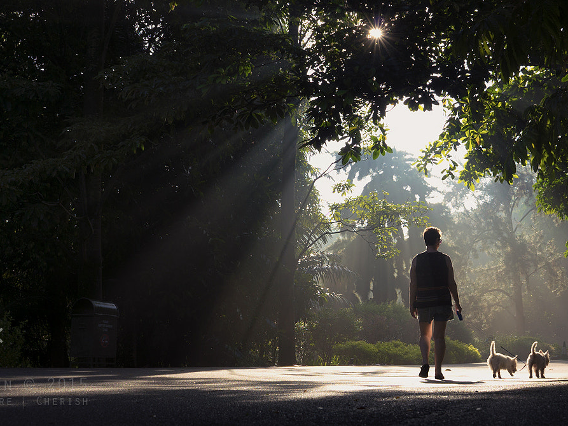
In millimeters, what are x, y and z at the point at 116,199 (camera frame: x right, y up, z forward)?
(-4730, 372, 19407)

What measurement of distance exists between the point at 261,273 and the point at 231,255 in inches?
55.5

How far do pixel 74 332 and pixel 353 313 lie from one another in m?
16.6

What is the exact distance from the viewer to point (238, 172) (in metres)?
20.6

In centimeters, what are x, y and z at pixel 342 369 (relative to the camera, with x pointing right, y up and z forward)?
(127, -338, 1423)

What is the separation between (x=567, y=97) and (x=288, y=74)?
665 cm

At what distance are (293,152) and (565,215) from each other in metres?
8.68

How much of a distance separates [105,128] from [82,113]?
3.20 meters

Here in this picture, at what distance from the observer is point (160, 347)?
19.5 meters

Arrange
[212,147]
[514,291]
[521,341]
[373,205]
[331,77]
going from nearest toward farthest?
[331,77] < [212,147] < [373,205] < [521,341] < [514,291]

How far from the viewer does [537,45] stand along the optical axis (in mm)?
3972

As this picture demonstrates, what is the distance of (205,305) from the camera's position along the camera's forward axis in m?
19.6

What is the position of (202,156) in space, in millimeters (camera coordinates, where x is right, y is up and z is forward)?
(-2321, 1644, 19371)

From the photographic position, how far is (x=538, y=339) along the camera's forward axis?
35511mm

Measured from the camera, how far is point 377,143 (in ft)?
38.0

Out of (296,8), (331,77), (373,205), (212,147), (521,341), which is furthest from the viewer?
(521,341)

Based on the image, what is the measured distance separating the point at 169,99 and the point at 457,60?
7.85 meters

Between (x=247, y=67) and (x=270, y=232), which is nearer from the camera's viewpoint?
(x=247, y=67)

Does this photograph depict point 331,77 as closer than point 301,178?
Yes

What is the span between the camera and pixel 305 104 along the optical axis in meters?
23.2

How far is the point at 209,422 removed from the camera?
12.8 ft

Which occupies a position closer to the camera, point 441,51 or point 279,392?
point 279,392

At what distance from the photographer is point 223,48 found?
1466 centimetres
